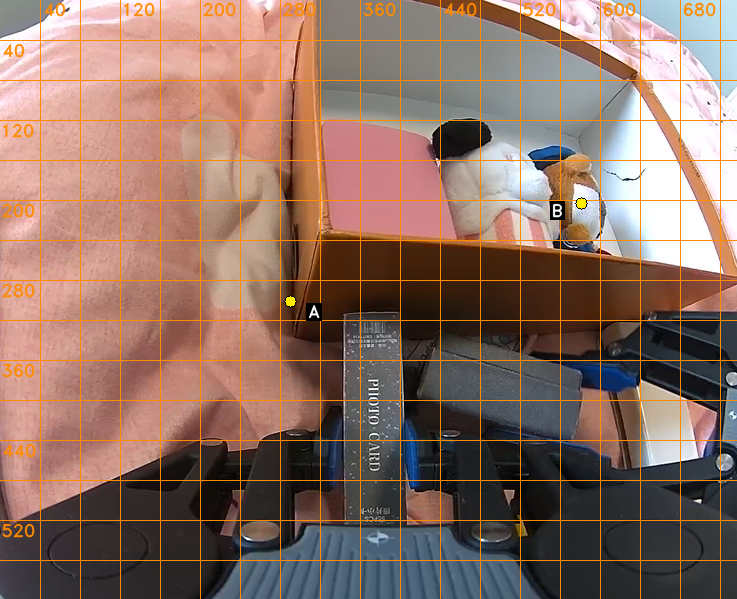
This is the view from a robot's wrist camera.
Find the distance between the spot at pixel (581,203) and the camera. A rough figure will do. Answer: 22 centimeters.
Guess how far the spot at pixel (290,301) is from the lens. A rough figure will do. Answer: 20 centimeters.
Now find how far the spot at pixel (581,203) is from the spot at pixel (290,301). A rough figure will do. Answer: 19 centimeters.
